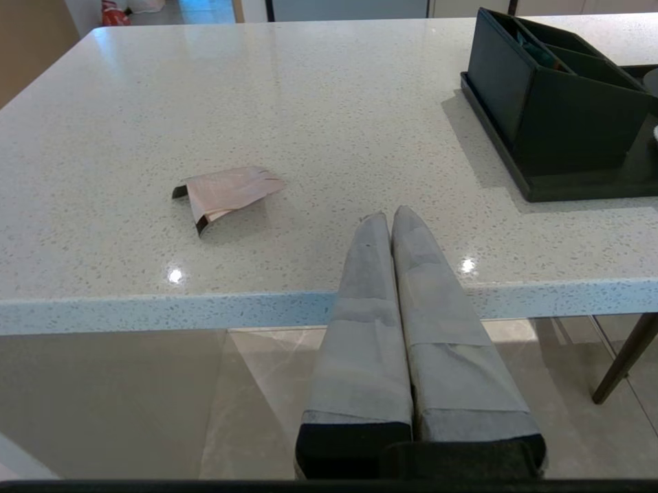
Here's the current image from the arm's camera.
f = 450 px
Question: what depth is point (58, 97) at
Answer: 54.9 cm

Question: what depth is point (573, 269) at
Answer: 32.1 cm

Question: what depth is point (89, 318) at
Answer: 32.8 cm

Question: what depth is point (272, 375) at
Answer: 121.6 cm

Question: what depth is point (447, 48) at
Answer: 64.1 cm

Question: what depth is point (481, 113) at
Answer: 47.0 cm

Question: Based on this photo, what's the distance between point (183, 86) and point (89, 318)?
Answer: 34.7 cm

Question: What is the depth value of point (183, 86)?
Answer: 56.6 cm

